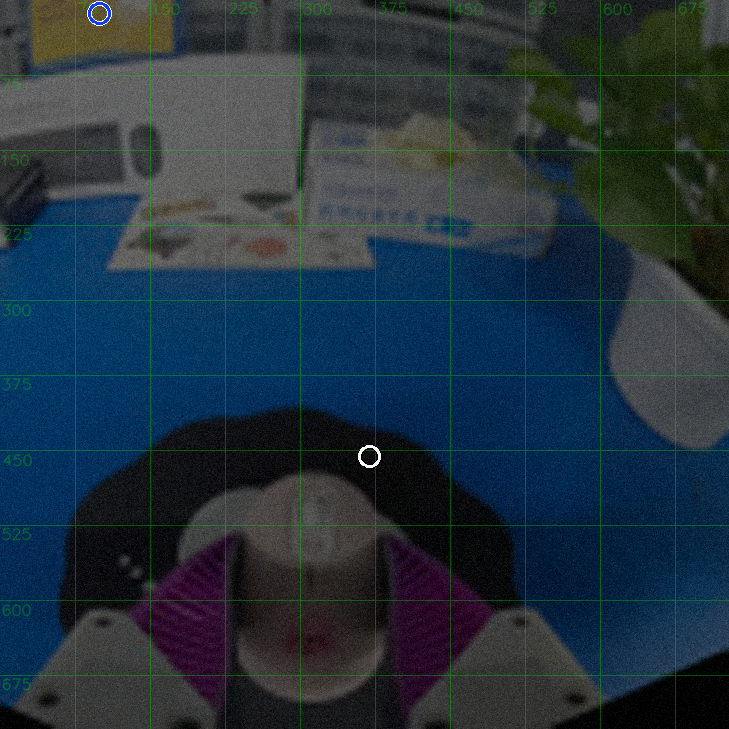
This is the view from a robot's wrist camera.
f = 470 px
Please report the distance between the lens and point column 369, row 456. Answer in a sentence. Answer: That's 24.4 cm.
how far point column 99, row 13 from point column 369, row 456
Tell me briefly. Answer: 42.2 cm or so.
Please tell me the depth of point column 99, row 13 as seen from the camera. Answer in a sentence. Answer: It's roughly 27.4 cm from the lens.
